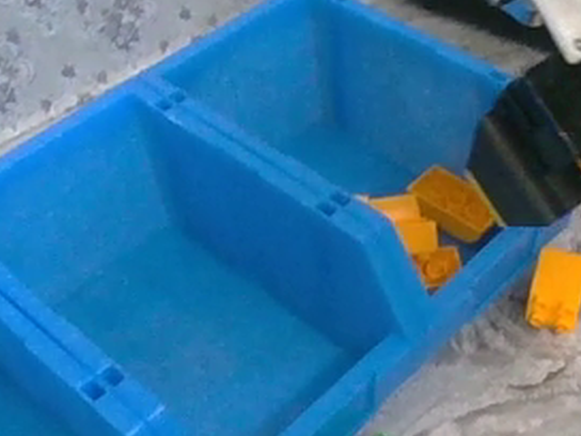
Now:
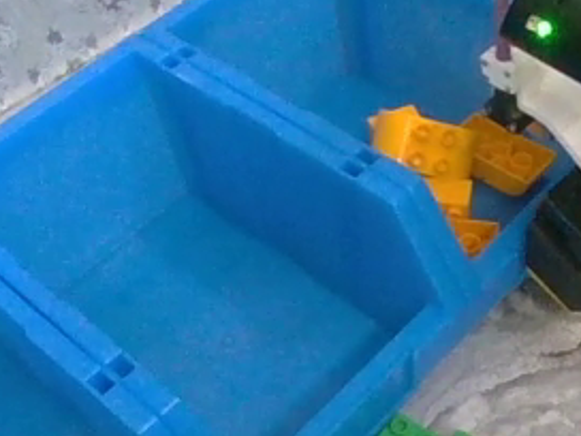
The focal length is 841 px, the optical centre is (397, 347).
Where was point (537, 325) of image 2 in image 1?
[506, 360]
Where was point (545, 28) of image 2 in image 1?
moved
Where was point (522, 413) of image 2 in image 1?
out of view
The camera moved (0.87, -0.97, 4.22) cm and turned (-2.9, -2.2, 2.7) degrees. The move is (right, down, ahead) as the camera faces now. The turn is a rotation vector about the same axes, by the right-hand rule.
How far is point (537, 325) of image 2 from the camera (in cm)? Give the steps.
In image 1: (506, 360)
Lens distortion: small
Corrected for the turn = (506, 360) rotated by (2.9, 2.2, -2.7) degrees = (539, 311)
Disparity in y = 311 - 325 = -14 px
Pixels from centre = 311 - 347 = -36 px
Depth = (focal length * move down - pixels from centre * move ahead) / disparity = (841 * (-0.97) - (-36) * 4.22) / (-14) = (-815.77 - (-151.92)) / (-14) = -663.85 / (-14) = 47.4 cm
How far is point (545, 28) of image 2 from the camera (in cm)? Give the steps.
In image 1: it moved, so can't triangulate
Depth by eye ~ 31.1 cm
